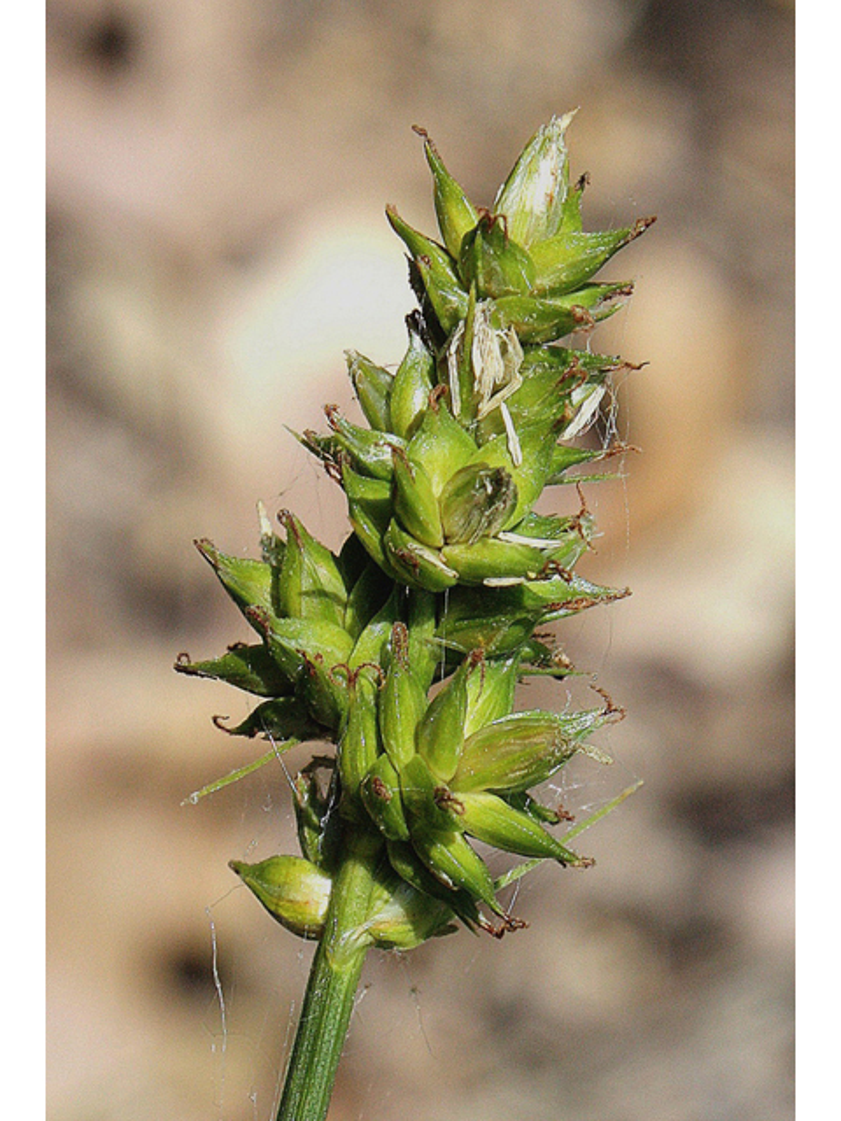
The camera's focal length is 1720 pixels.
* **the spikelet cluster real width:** 1.3 cm
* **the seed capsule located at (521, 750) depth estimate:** 4.9 cm
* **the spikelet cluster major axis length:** 2.5 cm
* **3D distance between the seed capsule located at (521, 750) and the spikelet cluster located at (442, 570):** 0.6 cm
